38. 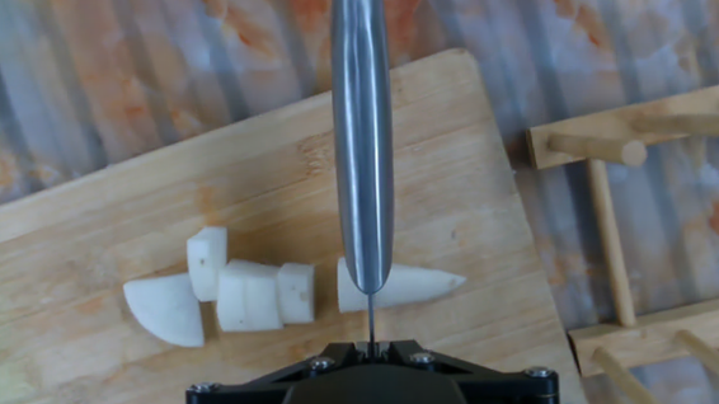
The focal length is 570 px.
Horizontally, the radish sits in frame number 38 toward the left.
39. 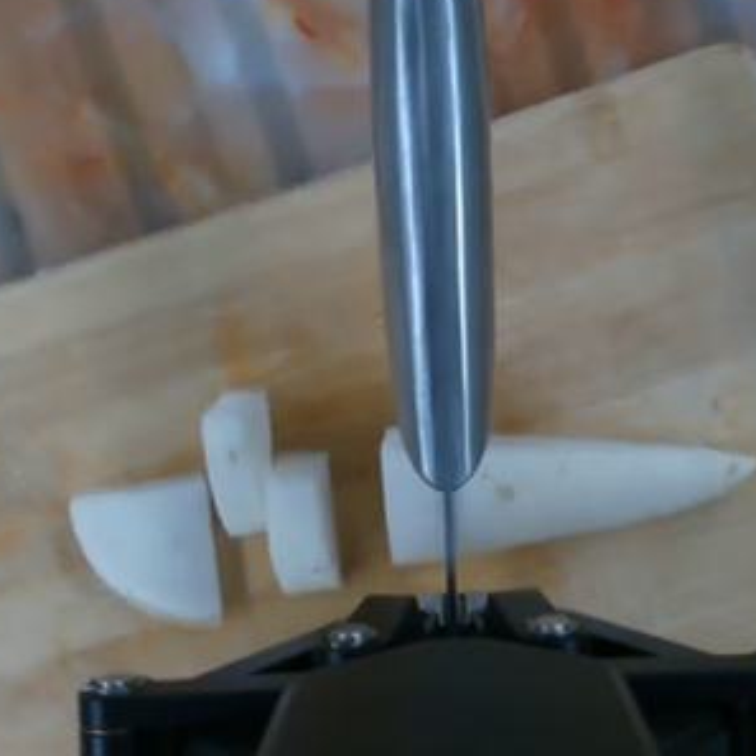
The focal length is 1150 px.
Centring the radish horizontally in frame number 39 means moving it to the right.
